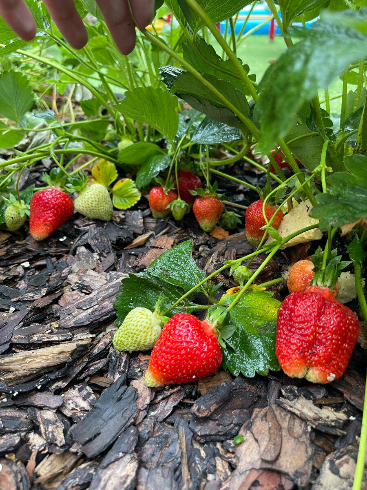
Where along the depth axis is the pale green strawberry at (138, 330), counting from the camera?

about 293 mm

I want to know how far the green stem at (242, 259) is from the camera.

about 282 mm

the depth at the ripe red strawberry at (315, 335)?

about 260 mm

